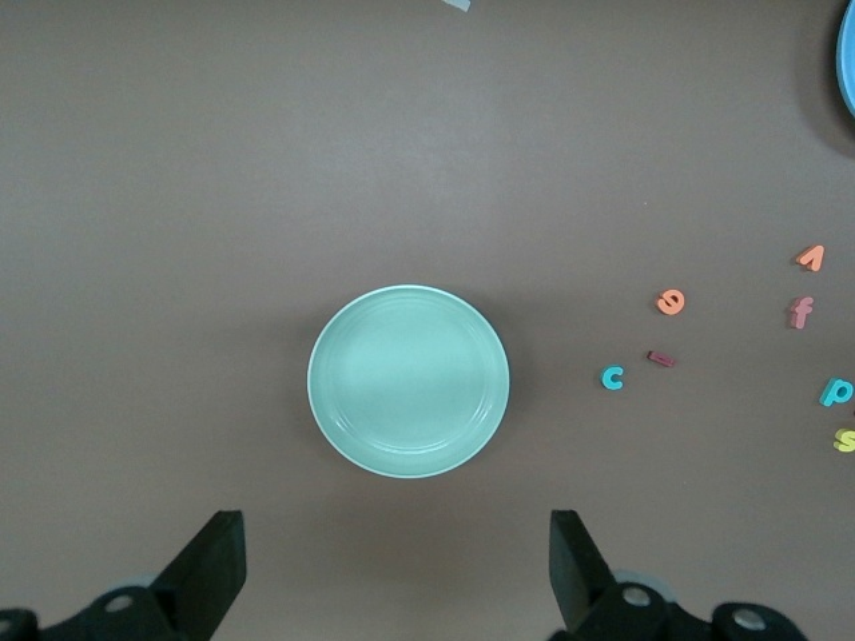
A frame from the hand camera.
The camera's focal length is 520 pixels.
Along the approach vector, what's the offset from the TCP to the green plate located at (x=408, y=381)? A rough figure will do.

The green plate located at (x=408, y=381): 36 cm.

